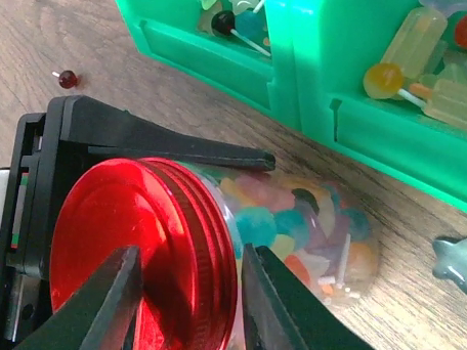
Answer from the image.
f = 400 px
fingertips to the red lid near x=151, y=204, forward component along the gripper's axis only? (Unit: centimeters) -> About 0.9 cm, forward only.
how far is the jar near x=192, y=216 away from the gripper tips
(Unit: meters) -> I estimate 0.013 m.
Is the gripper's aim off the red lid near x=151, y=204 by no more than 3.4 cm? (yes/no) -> yes
